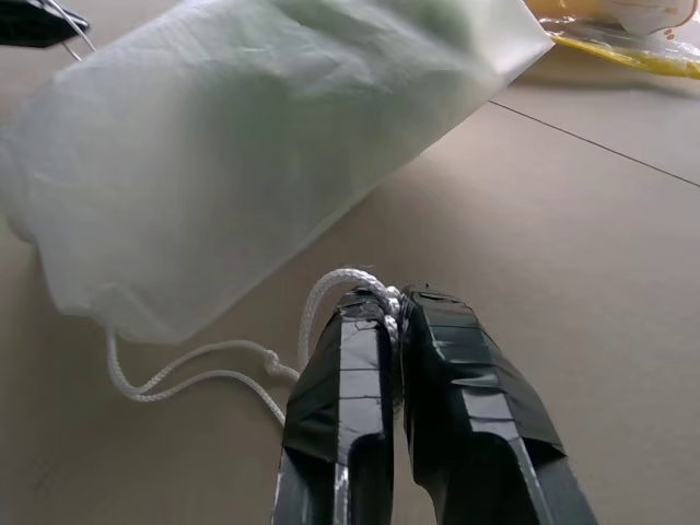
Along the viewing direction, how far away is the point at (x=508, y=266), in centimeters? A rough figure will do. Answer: 20 cm
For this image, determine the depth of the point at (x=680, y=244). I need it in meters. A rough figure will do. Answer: 0.20 m
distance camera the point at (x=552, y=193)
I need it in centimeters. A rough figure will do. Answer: 23 cm
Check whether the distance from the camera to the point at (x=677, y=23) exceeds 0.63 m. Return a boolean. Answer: False
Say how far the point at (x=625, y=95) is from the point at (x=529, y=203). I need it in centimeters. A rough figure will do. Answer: 12 cm
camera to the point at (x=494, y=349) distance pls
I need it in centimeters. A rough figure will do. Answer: 7 cm
